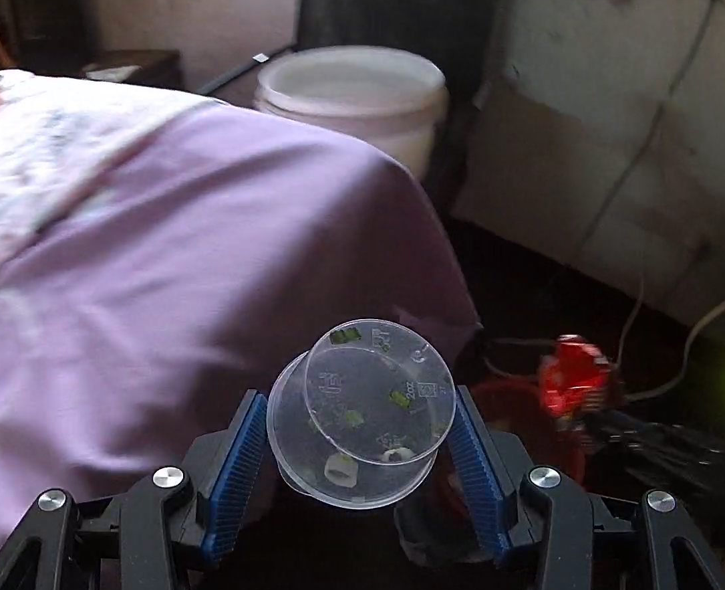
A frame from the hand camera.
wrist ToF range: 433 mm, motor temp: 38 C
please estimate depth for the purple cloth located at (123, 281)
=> About 17.8 cm.
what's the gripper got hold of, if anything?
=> a clear plastic container
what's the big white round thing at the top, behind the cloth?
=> a plastic bucket
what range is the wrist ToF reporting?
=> The wrist ToF reads 433 mm.
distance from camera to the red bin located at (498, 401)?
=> About 56.0 cm.
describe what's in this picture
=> A gripper with blue pads holds a clear round plastic container with green and white bits in it, beside a purple-covered surface with a large white bucket behind it.
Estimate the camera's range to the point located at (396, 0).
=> About 66.6 cm.
